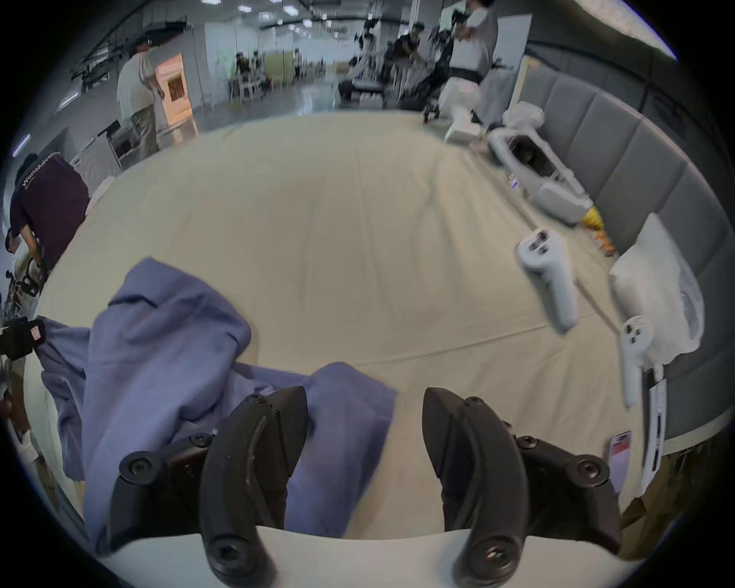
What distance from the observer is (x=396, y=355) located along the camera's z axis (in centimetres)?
15.9

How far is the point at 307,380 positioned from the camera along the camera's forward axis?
0.142 m

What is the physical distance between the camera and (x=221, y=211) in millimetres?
229

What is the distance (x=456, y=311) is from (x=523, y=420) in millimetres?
118

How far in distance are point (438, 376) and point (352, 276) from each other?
0.110 m

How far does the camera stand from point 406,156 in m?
0.333

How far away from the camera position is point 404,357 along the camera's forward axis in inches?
6.25

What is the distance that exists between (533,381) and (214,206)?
1.384ft

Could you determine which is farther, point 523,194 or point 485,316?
point 523,194

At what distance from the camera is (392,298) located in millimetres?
184

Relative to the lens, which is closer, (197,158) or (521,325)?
(521,325)

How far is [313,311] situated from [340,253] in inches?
2.51

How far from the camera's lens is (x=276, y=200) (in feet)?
0.795

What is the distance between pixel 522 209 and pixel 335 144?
0.356 meters

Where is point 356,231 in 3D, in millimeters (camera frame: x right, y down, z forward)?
(-12, -66, 221)

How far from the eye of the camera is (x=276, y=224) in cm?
22.0

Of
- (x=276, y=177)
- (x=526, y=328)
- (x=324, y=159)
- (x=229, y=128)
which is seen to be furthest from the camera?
(x=229, y=128)

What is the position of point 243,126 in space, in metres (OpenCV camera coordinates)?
(-0.358, -0.483, 0.435)

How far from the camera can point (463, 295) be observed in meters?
0.191

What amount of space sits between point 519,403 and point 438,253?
0.164 metres

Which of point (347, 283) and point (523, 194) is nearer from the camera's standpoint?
point (347, 283)

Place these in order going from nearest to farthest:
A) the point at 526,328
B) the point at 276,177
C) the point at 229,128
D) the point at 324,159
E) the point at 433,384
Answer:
the point at 433,384, the point at 526,328, the point at 276,177, the point at 324,159, the point at 229,128

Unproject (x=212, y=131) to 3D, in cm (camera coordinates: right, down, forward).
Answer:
(-49.4, -51.7, 44.2)
